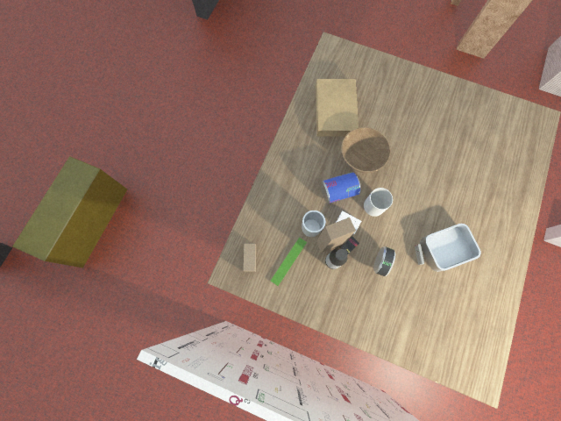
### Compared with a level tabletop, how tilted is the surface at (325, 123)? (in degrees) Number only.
0

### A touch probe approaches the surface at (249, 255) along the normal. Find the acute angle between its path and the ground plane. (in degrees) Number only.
90

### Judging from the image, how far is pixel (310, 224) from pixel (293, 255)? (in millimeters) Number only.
115

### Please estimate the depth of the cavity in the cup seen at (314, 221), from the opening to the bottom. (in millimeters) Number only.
81

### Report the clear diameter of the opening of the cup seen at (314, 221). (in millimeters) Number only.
59

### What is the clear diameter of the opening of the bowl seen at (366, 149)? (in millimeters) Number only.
150

